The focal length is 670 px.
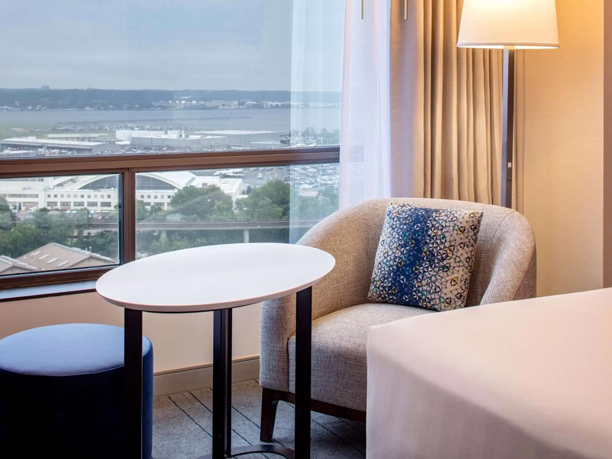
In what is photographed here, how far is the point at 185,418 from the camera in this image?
2.78 m

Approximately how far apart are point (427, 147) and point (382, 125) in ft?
0.81

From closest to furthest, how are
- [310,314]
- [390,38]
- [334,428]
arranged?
[310,314]
[334,428]
[390,38]

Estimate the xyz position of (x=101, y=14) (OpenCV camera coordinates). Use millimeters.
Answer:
(-873, -918, 2860)

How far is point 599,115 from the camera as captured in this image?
124 inches

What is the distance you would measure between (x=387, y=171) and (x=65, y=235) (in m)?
1.53

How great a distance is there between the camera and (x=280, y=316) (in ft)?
8.05

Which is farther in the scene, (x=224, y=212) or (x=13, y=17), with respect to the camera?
(x=224, y=212)

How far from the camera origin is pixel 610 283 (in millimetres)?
3207

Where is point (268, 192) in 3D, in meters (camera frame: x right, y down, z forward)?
(-0.18, -0.18, 3.31)

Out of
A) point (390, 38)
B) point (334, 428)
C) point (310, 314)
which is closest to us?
point (310, 314)

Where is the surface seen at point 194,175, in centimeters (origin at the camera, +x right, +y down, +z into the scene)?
(-52, -25, 316)

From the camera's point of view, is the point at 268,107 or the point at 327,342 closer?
the point at 327,342

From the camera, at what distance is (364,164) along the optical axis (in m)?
3.27

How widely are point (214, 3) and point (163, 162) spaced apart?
30.1 inches

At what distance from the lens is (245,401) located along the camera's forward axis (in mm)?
2972

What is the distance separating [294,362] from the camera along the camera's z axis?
2.44m

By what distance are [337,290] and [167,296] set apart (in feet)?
3.76

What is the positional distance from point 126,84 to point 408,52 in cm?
132

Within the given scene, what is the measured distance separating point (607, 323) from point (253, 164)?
190cm

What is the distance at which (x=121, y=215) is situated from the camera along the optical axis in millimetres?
3025

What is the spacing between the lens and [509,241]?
8.40 ft
